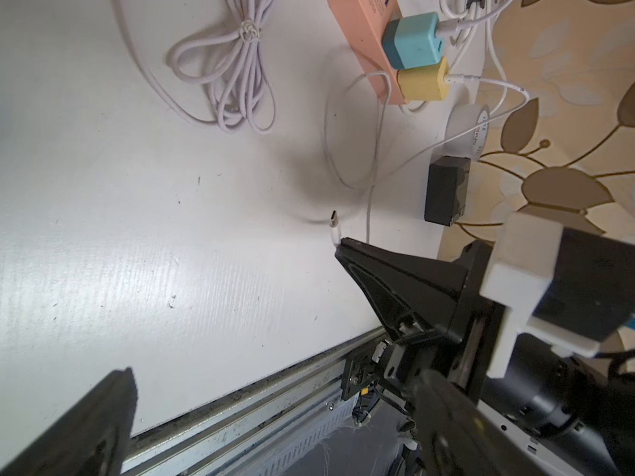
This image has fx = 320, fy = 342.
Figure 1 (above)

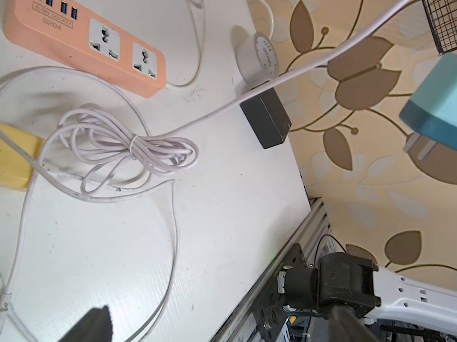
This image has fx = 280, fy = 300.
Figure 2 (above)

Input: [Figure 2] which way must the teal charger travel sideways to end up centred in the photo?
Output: Left
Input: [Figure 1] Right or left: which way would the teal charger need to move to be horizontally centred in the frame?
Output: Left
